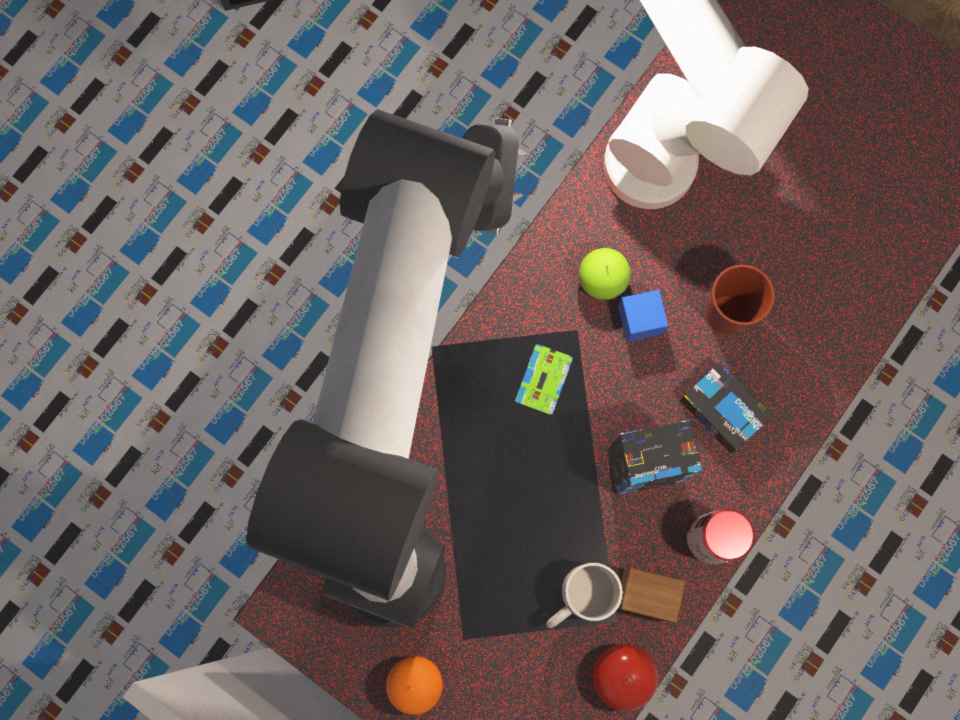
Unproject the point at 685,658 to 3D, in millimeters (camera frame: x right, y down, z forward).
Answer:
(374, 543, 2148)

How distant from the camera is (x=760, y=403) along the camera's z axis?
1.58 meters

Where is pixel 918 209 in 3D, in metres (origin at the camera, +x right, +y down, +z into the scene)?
(0.620, -0.213, 1.670)

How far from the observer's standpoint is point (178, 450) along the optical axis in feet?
7.32

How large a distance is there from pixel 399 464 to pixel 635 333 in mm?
728

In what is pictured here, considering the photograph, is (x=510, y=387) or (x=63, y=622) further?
(x=63, y=622)

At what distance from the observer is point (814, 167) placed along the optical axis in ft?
5.52

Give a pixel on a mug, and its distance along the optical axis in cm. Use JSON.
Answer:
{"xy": [589, 593], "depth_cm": 156.8}

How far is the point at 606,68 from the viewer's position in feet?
7.78

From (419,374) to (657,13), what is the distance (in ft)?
2.18

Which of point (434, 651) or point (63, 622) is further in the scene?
point (63, 622)

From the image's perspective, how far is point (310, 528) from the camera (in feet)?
2.93

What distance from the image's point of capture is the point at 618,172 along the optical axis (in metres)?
1.65

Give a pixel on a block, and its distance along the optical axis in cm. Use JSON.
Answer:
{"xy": [651, 594], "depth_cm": 150.3}

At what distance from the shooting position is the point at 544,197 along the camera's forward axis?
2.32m

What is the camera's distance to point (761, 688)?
2137 millimetres

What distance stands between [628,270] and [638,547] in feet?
1.23

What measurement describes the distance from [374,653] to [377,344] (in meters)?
0.70

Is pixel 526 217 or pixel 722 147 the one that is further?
pixel 526 217
